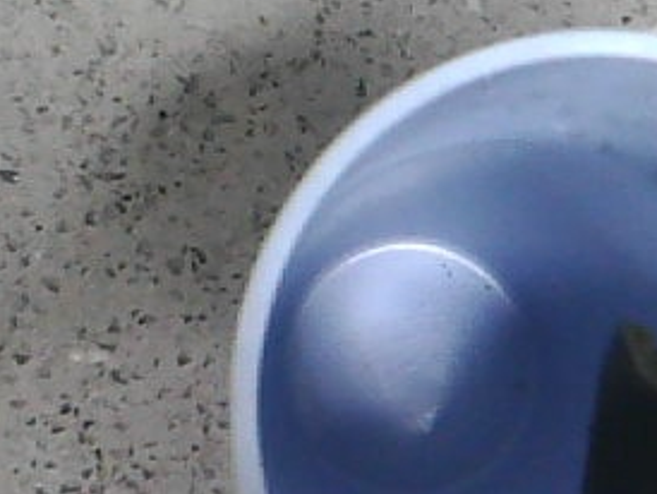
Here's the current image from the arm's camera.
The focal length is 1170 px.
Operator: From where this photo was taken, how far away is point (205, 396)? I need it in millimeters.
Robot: 222 mm
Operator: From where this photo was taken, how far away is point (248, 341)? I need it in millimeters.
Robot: 119 mm
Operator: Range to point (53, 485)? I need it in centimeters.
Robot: 21.7 cm
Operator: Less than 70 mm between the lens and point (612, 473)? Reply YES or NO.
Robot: NO
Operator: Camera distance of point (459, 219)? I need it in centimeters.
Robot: 21.1 cm
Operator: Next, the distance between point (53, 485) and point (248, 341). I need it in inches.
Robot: 4.4 in
